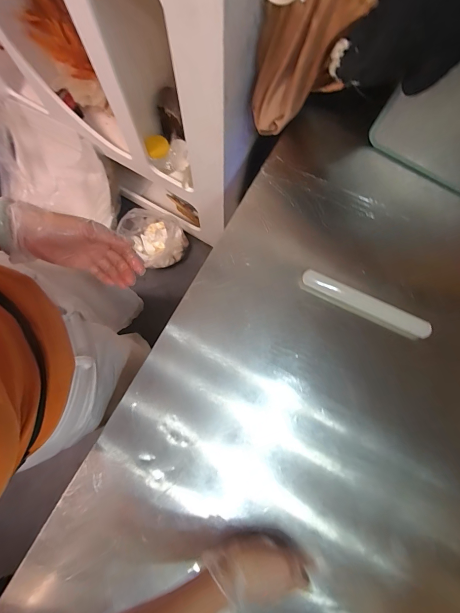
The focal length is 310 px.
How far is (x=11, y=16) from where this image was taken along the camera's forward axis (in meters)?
0.80

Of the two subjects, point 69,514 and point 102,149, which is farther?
point 102,149

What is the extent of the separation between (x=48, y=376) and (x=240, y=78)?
1.997ft

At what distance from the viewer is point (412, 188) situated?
63.2 cm

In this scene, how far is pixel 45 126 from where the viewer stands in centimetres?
117.8

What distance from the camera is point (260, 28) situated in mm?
547

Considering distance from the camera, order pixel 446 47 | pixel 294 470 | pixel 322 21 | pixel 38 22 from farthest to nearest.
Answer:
pixel 294 470, pixel 38 22, pixel 322 21, pixel 446 47

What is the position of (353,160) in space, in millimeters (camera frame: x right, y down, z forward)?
(247, -293, 629)

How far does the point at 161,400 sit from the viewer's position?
1683mm

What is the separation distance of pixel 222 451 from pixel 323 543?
1118 mm

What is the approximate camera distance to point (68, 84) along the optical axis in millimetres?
936

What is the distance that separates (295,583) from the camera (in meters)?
0.42

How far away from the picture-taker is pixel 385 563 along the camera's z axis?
3.026 feet

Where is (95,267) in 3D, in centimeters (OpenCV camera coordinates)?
(-18.4, -5.3, 43.0)

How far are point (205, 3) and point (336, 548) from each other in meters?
1.41

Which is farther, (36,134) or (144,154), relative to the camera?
(36,134)

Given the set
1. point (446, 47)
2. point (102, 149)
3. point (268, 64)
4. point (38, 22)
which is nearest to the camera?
point (446, 47)

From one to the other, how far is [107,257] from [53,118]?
1.00 meters

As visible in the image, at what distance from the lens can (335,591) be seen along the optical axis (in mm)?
894

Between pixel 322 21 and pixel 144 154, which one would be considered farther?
pixel 144 154

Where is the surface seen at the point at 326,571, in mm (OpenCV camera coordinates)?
(298, 815, 963)

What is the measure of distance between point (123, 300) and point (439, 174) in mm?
914

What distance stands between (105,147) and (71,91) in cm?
18.2
